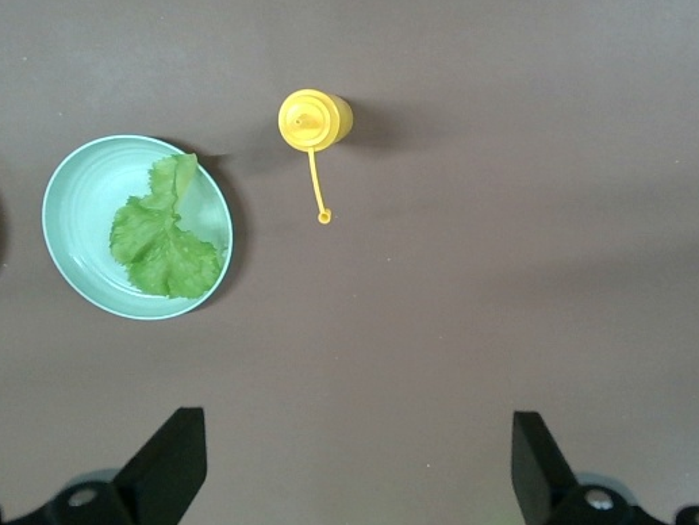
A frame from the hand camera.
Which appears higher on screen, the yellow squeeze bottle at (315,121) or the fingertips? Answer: The yellow squeeze bottle at (315,121).
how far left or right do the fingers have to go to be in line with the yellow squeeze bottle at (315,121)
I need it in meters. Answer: Left by 0.049 m.
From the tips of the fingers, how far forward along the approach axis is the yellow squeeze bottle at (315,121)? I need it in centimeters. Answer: 24.6 cm.
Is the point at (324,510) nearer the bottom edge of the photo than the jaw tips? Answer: Yes.
